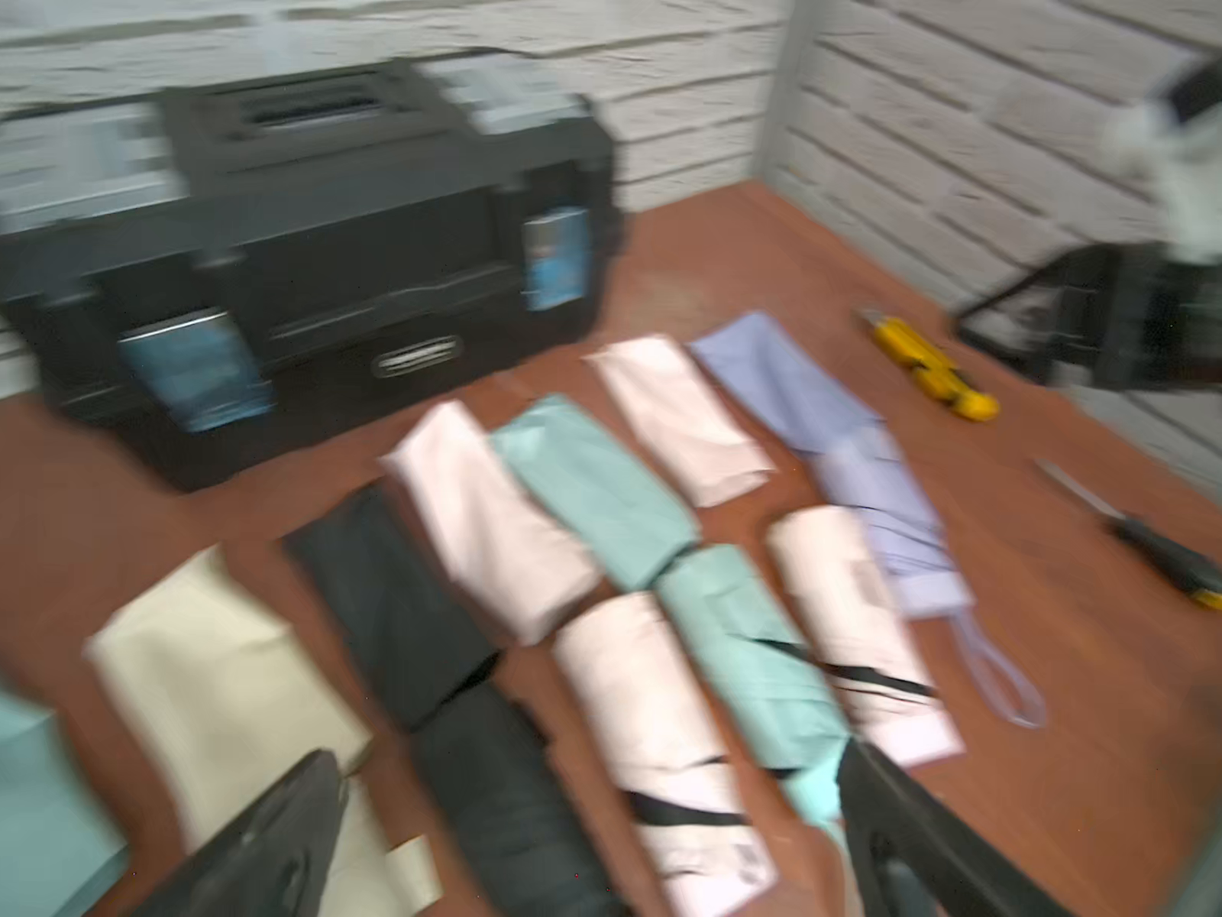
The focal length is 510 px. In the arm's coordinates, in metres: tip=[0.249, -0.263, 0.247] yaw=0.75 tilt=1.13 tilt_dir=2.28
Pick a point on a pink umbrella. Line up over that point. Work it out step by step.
Pink umbrella: pixel (665, 754)
Going straight down, the gripper lands at: (560, 847)
Offset right in the picture ≈ 0.055 m
Offset up in the picture ≈ 0.039 m
Picture right, in the arm's axes = (cos(yaw), sin(yaw)) = (cos(0.75), sin(0.75)) = (0.732, 0.682)
Picture up, in the arm's axes = (-sin(yaw), cos(yaw)) = (-0.682, 0.732)
Move = offset right × picture right + offset up × picture up = 0.055 × (0.732, 0.682) + 0.039 × (-0.682, 0.732) = (0.014, 0.066) m
Goal = tip + move = (0.249, -0.263) + (0.014, 0.066) = (0.263, -0.197) m
Distance to move = √(0.014² + 0.066²) = 0.067 m
Already lined up (within 0.02 m)? 0.067 ≥ 0.02, so no
